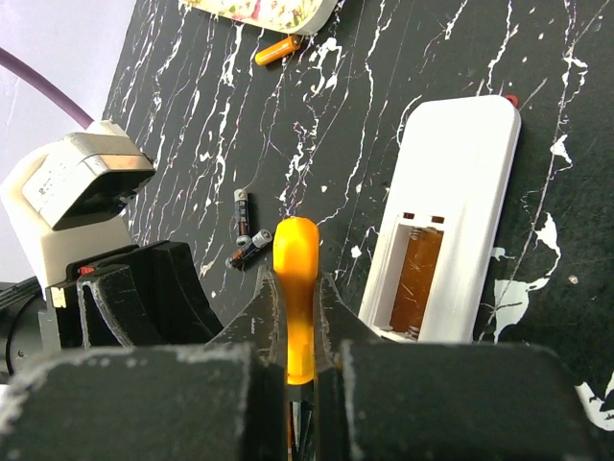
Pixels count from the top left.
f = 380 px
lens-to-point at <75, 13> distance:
60.7 centimeters
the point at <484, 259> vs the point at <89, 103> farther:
The point at <89, 103>
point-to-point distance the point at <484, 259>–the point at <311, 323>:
7.2 centimeters
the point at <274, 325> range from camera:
9.3 centimeters
